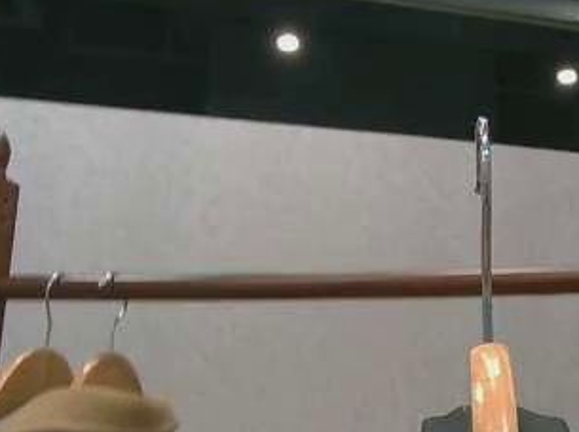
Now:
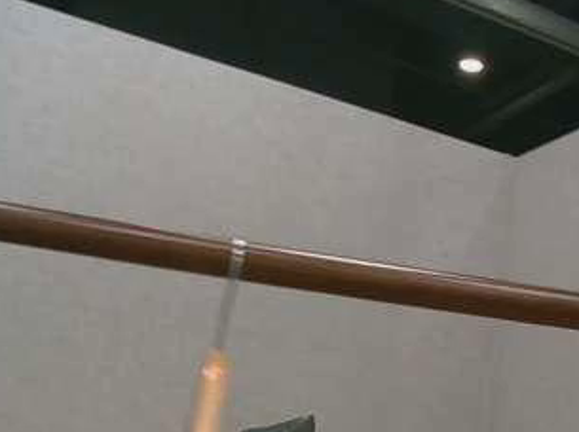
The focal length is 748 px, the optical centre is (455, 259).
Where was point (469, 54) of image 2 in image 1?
[564, 66]
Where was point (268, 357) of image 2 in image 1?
[437, 381]
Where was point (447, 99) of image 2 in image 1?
[552, 113]
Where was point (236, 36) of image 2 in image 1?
[345, 99]
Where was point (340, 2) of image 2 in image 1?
[433, 46]
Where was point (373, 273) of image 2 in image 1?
[540, 277]
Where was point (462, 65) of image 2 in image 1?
[559, 78]
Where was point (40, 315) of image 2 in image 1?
[244, 375]
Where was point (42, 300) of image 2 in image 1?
[243, 362]
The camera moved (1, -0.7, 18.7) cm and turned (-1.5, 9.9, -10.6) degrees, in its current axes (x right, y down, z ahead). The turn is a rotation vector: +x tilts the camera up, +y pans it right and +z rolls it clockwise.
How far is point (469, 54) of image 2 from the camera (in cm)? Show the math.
Match in image 1: (564, 66)
Lens distortion: small
With the camera's turn undone = (564, 66) rotated by (1.5, -9.9, 10.6) degrees = (470, 59)
Shift in y = 59 - 54 = 5 px, too small to triangulate
Depth by eye ≈ 571.1 cm
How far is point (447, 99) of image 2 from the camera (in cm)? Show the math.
Match in image 1: (552, 113)
Lens distortion: small
With the camera's turn undone = (552, 113) rotated by (1.5, -9.9, 10.6) degrees = (450, 103)
Shift in y = 103 - 99 = 4 px, too small to triangulate
Depth by eye ≈ 612.1 cm
